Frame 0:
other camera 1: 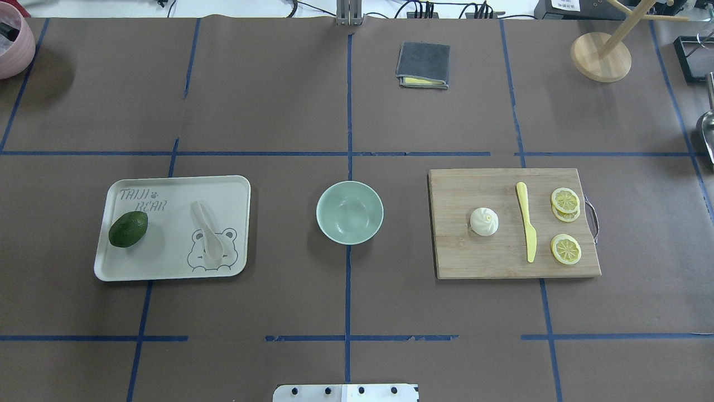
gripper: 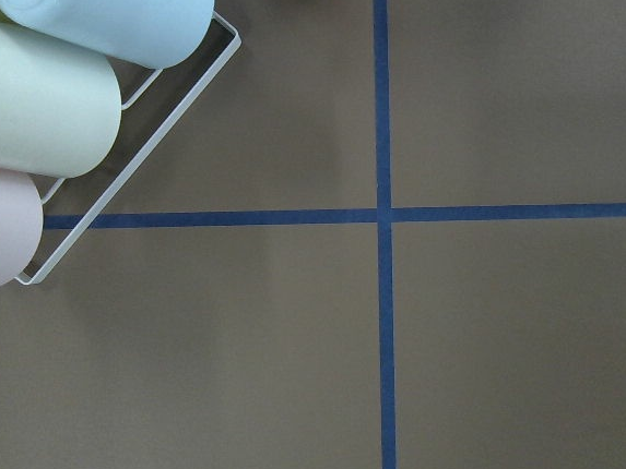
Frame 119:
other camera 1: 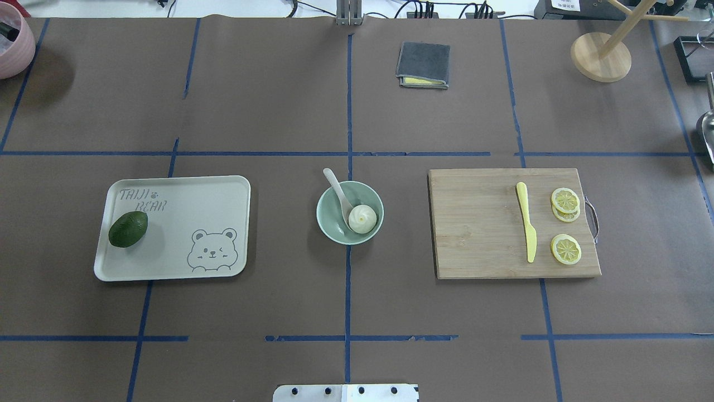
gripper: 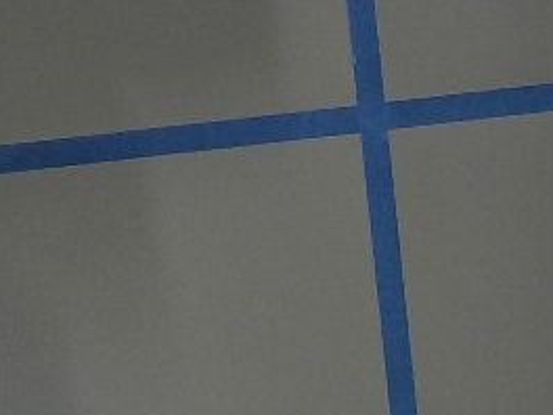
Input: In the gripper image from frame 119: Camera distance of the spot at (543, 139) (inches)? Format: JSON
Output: {"estimate_in": 13.7}
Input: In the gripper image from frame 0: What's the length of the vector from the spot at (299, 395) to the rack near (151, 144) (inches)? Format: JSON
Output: {"estimate_in": 8.0}
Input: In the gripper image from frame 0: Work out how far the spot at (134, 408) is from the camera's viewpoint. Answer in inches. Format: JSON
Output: {"estimate_in": 14.0}
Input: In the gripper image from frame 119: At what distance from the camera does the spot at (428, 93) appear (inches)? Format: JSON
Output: {"estimate_in": 13.6}
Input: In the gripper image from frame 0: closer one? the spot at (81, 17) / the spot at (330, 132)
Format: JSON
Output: {"estimate": "spot at (81, 17)"}
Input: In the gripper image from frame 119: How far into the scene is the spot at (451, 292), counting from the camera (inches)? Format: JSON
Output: {"estimate_in": 13.8}
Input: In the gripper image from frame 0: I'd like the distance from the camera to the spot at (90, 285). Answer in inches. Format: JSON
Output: {"estimate_in": 14.0}
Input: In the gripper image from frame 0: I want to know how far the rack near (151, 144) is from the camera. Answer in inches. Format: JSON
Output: {"estimate_in": 13.9}
